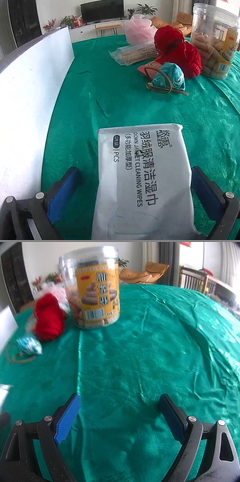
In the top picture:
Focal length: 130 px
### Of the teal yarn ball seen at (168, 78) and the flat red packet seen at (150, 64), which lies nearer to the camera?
Pretty sure it's the teal yarn ball.

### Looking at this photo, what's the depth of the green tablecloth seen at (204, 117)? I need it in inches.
It's roughly 5.4 in from the lens.

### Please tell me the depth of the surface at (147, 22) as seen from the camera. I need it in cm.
Its depth is about 24.3 cm.

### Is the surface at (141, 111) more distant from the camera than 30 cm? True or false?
False

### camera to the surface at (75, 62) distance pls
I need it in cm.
That's 26.7 cm.

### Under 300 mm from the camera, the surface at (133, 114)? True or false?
True

